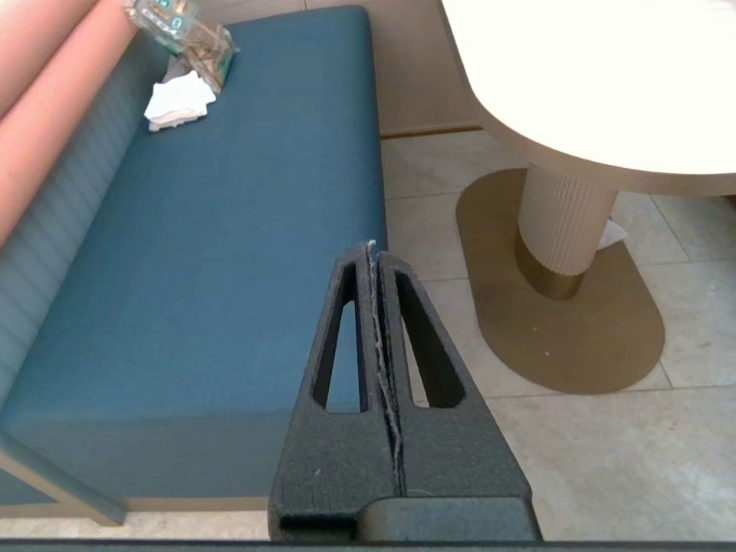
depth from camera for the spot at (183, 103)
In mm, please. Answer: about 1043 millimeters
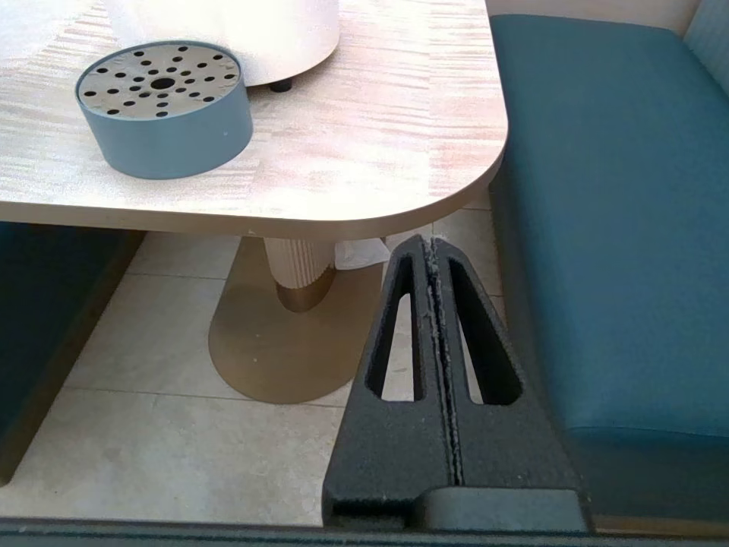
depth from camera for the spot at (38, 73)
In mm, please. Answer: about 478 millimeters
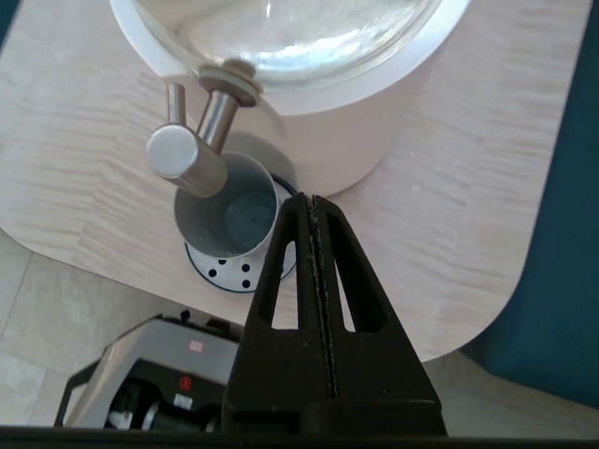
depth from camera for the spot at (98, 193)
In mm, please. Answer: about 446 millimeters
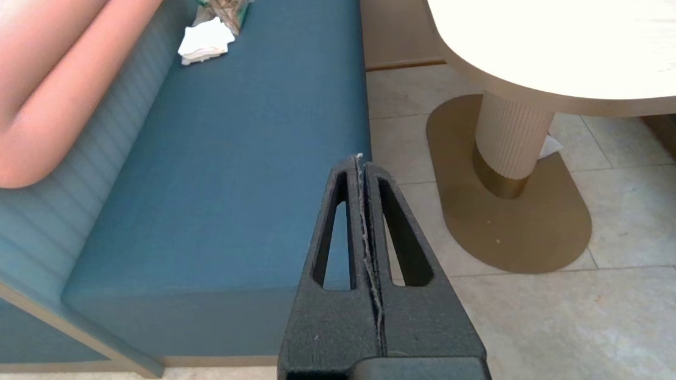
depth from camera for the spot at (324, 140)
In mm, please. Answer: about 780 millimeters
